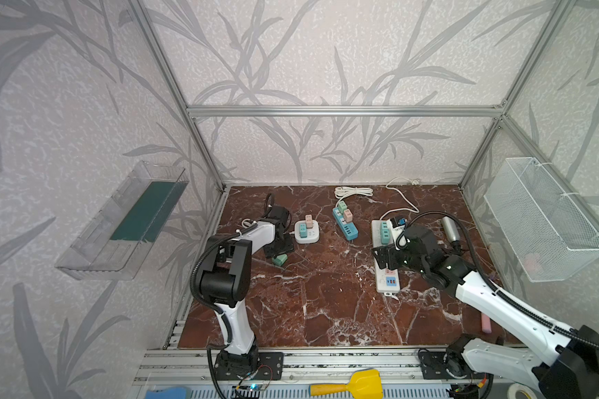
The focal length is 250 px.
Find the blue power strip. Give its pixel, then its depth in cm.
(348, 230), 104.8 cm
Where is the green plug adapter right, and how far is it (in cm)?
(342, 206), 107.0 cm
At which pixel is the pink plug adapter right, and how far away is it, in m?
(348, 215), 1.038 m
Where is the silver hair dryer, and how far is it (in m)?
(451, 230), 1.043 m
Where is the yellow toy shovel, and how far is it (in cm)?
(365, 385), 71.6 cm
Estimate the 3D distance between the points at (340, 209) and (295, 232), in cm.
21.2
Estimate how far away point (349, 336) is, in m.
0.82
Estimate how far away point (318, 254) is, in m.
1.01
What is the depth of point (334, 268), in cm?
96.9
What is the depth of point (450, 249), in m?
1.02
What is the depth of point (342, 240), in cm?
105.4
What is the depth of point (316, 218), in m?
1.12
